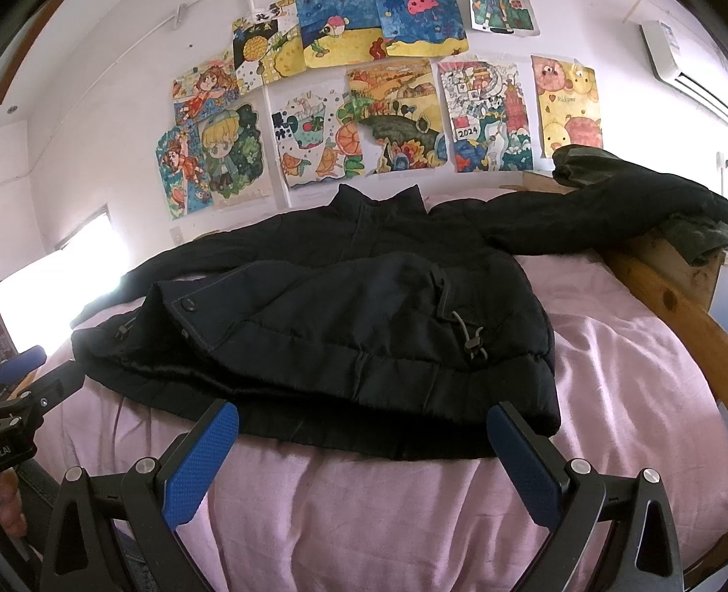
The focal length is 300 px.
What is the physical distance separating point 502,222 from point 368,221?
30.9 cm

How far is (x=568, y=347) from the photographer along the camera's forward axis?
0.184 meters

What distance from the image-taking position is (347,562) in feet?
0.344

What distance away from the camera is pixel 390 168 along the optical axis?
850 mm

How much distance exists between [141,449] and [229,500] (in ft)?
0.359

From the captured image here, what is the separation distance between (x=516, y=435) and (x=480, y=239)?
432mm

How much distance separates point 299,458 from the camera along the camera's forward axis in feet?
0.538

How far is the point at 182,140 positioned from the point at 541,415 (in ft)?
4.055

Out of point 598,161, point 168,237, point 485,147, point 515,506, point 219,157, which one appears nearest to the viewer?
point 515,506

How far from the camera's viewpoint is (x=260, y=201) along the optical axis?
0.940 m

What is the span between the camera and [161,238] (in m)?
1.050

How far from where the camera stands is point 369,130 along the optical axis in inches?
31.43

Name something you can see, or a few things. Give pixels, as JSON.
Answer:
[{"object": "dark green garment", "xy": [707, 235]}, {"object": "wooden bed rail", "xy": [674, 293]}]

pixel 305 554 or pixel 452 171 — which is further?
pixel 452 171

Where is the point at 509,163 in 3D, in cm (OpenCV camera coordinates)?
(44.9, -41.8, 78.2)

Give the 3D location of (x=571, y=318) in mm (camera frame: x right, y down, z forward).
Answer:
(179, 16, 212)

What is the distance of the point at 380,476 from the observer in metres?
0.148

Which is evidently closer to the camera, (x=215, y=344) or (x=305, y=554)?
(x=305, y=554)
